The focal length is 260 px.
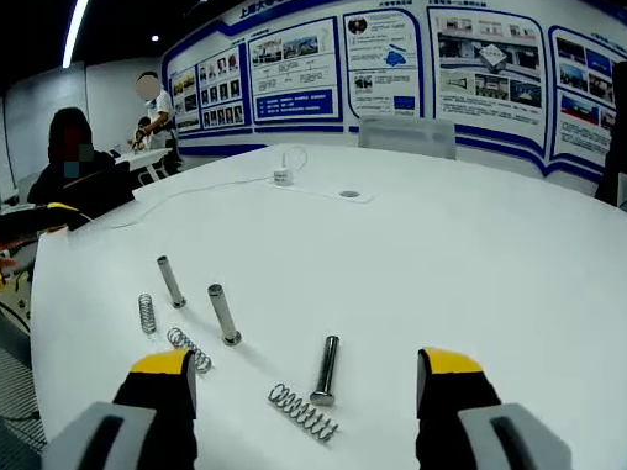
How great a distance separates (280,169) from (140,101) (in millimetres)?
4818

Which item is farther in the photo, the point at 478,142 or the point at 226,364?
the point at 478,142

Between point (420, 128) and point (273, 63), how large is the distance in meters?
2.130

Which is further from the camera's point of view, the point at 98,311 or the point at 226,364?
the point at 98,311

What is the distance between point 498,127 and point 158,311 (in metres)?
2.177

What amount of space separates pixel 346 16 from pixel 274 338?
2.535m

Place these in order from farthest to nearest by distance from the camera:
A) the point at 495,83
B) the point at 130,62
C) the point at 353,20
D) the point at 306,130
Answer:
the point at 130,62 → the point at 306,130 → the point at 353,20 → the point at 495,83

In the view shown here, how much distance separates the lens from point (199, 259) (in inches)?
12.83

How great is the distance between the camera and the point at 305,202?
49.1 cm

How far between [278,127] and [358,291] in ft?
9.063

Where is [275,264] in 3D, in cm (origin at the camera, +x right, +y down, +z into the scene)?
(-4.5, 3.6, 31.0)

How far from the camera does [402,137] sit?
3.307 ft

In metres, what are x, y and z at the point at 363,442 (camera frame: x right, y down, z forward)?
(0.032, 0.129, 0.122)

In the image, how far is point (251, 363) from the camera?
0.603 feet

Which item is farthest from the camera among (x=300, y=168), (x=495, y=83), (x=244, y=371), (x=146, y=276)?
(x=495, y=83)

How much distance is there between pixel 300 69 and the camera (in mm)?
2207

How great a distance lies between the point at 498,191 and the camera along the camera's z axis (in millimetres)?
531

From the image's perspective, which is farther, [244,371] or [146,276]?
[146,276]

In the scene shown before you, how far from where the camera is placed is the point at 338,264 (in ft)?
0.996

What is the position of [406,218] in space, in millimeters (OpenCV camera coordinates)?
(152, -26, 406)

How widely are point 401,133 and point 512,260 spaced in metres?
0.874

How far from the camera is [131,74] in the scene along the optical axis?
316.3cm

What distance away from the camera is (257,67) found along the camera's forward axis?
2.461 metres
